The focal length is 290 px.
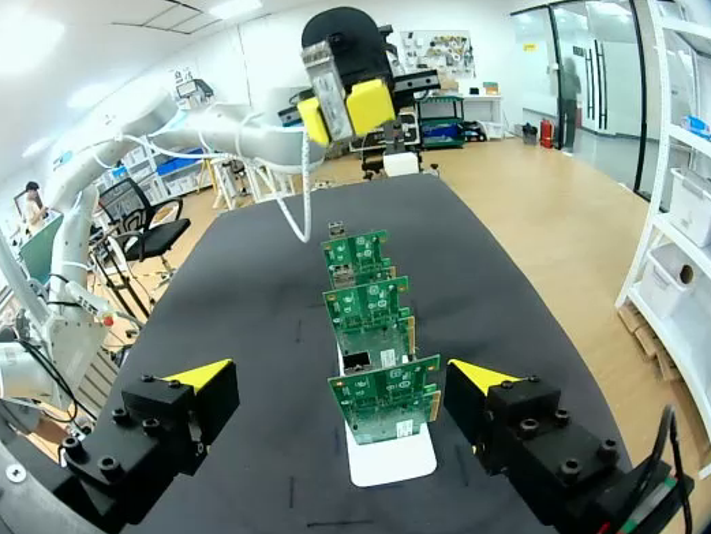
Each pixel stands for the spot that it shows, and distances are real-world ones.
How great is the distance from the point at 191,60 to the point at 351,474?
4990mm

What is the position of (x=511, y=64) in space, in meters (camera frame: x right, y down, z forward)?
(2.424, -3.130, 3.173)

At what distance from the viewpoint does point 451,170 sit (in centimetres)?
287.1

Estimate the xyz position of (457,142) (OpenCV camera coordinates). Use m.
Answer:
(1.399, -1.693, 3.513)

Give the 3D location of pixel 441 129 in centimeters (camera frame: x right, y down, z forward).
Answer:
(118.7, -189.8, 353.7)

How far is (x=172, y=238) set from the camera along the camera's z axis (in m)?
1.573

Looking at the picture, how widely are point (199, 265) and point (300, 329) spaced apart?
36.4cm

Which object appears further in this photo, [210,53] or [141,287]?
[210,53]

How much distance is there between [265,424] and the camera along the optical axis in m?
0.277

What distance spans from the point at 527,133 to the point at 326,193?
4.155 metres

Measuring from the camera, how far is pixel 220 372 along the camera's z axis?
90 mm

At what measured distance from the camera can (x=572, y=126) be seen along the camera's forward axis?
9.475 feet

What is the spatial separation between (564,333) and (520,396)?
32.0cm

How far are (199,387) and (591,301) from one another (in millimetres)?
1708

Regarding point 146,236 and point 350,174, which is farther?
point 350,174

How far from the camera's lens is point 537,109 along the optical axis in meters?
3.335

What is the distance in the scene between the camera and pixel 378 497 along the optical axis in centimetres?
19.7

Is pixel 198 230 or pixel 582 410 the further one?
pixel 198 230

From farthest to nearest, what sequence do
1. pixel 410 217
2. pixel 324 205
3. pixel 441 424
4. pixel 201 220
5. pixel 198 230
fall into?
pixel 201 220
pixel 198 230
pixel 324 205
pixel 410 217
pixel 441 424

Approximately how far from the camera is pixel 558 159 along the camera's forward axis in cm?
285.9

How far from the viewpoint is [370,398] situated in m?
0.170

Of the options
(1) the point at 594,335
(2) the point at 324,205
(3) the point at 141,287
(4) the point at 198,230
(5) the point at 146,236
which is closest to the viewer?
(2) the point at 324,205

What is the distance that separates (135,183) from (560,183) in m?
3.761
